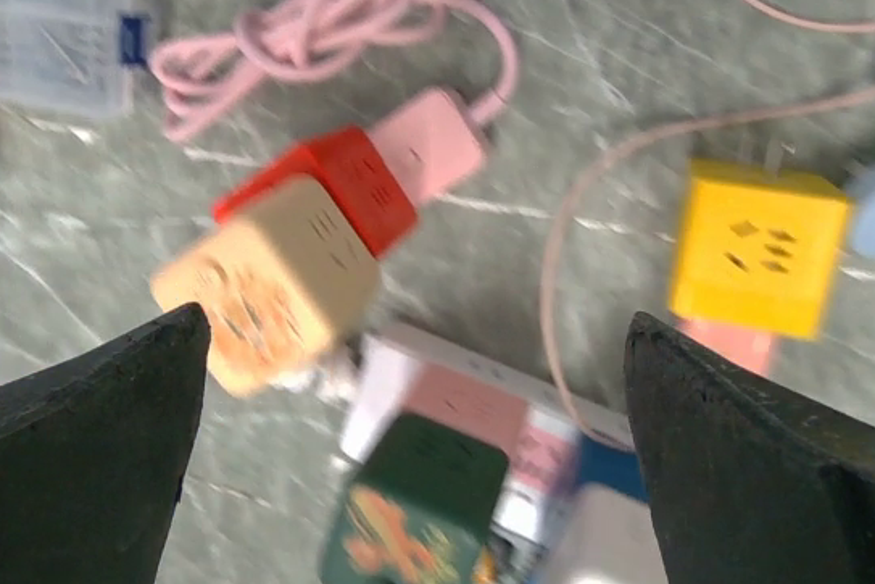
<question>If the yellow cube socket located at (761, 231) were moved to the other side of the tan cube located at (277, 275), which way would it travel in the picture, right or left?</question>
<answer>left</answer>
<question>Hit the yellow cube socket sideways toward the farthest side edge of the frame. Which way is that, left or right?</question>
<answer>left</answer>
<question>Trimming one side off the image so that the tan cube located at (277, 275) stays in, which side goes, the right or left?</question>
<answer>right</answer>
